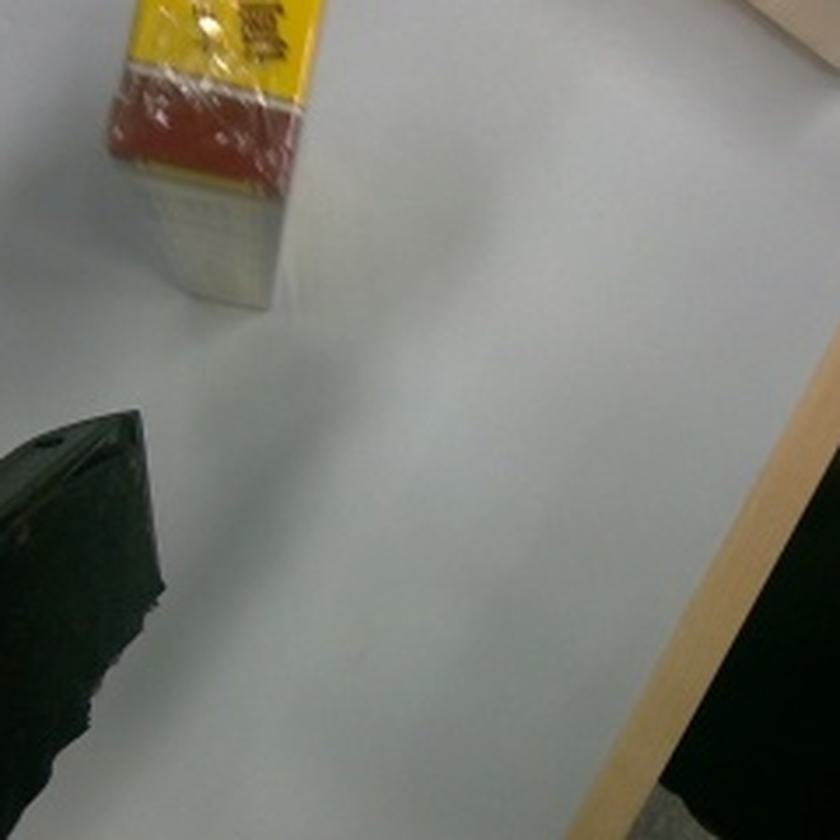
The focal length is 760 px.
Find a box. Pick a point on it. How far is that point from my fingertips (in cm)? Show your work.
Where the fingertips would meet: pixel (509, 471), depth ≈ 11.4 cm
Box: pixel (211, 96), depth ≈ 9.6 cm
Ahead = object depth - fingertip depth = 9.6 - 11.4 = -1.8 cm
Right of the fingertips ≈ -3.9 cm
Down from the fingertips ≈ -4.9 cm
Total distance = sqrt(ahead^2 + right^2 + down^2) = sqrt((-1.8)^2 + (-3.9)^2 + (-4.9)^2) = 6.5 cm
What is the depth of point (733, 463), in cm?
25.0
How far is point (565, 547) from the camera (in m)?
0.238
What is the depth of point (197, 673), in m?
0.214
